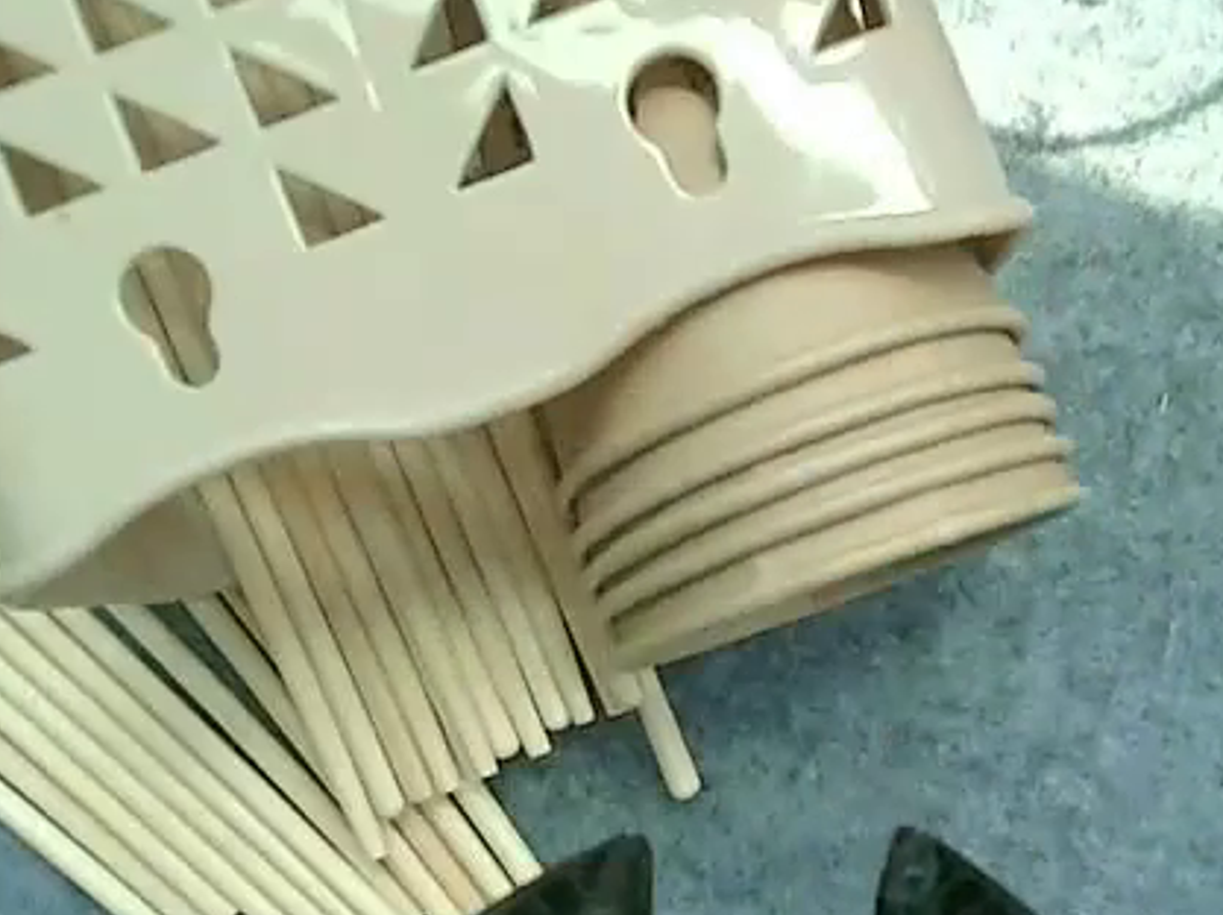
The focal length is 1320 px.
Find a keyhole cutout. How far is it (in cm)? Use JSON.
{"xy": [165, 291], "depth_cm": 17.1}
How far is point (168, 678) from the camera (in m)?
0.250
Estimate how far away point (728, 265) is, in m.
0.163
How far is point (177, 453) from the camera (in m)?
0.166
